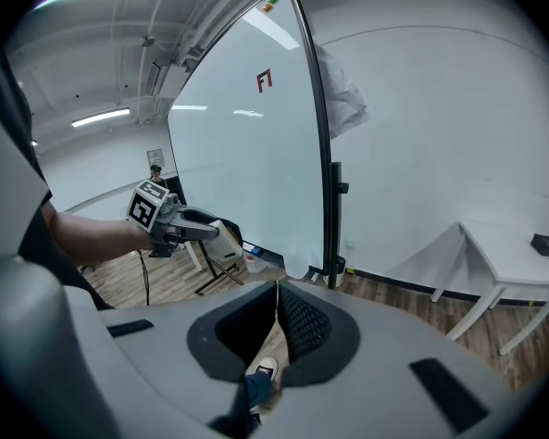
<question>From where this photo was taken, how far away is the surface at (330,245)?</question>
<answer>352 mm</answer>
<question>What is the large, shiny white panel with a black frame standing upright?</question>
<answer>It is a whiteboard.</answer>
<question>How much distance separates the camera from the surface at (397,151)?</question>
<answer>721 mm</answer>
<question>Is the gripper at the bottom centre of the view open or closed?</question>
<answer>It looks nearly closed, with its fingertips almost touching.</answer>
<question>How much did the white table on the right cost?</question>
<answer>Can't tell from the photo.</answer>
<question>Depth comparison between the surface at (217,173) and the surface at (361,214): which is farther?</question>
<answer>the surface at (361,214)</answer>
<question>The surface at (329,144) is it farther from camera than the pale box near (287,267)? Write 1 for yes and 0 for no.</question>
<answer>0</answer>
